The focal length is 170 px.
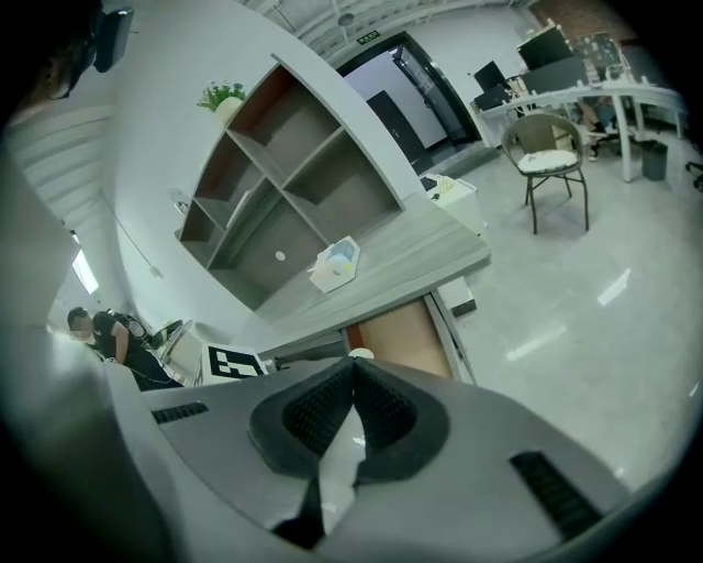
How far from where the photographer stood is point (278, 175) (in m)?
0.43

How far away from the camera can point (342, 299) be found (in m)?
0.30

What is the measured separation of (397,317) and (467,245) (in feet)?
0.63

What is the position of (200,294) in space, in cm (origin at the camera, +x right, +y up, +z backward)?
(-108.4, -10.7, -92.7)

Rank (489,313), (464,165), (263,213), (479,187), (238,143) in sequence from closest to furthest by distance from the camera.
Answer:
1. (238,143)
2. (263,213)
3. (489,313)
4. (479,187)
5. (464,165)

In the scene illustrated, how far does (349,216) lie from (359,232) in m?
0.08

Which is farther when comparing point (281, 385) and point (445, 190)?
point (445, 190)

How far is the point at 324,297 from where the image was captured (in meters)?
0.35

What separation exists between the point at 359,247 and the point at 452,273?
281 mm

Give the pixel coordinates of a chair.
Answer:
[548,154]

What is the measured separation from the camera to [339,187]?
0.50 m

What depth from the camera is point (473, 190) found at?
2.040ft

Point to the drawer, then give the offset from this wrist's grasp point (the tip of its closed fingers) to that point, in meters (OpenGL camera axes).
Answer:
[405, 335], offset (0.108, -0.058, -0.200)

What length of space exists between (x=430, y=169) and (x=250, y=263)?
9.011ft

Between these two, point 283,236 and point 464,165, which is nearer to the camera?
point 283,236

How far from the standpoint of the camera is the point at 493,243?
92.9cm

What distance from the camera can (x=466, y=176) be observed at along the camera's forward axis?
184.3cm

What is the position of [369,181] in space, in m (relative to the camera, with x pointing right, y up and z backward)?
(0.049, 0.306, -0.481)

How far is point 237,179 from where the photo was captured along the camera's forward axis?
49.0cm
